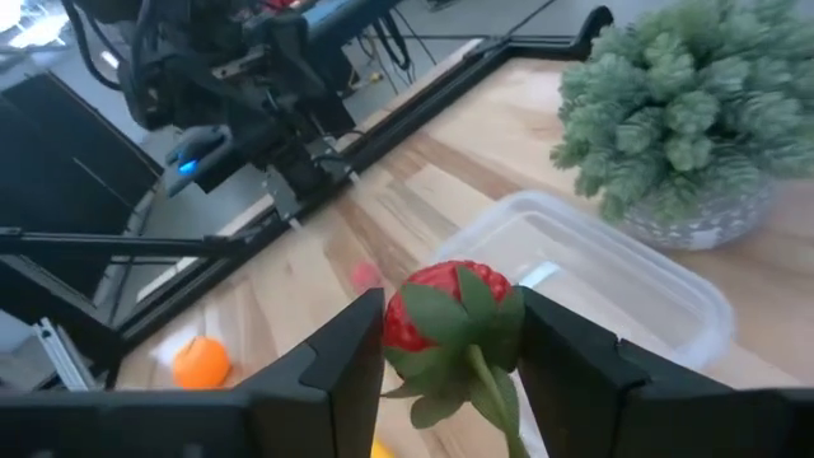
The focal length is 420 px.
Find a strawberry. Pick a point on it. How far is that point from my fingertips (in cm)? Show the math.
Where the fingertips would meet: at (449, 302), depth ≈ 10.9 cm
Strawberry: at (445, 305), depth ≈ 8.9 cm
Ahead = object depth - fingertip depth = 8.9 - 10.9 = -2.0 cm
Right of the fingertips ≈ -0.3 cm
Down from the fingertips ≈ -0.3 cm
Total distance = √(ahead² + right² + down²) = √((-2.0)² + (-0.3)² + (-0.3)²) = 2.0 cm
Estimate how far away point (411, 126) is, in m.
0.620
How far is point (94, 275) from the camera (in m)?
3.291
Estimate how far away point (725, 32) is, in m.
0.205
